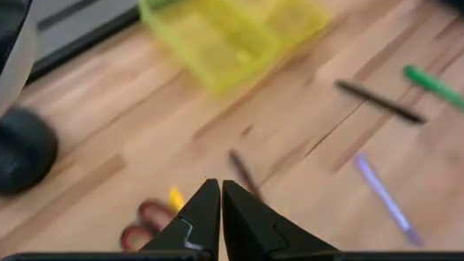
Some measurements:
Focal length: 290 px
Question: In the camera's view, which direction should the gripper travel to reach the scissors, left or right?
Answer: left

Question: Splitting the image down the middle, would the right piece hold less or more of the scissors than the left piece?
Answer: less

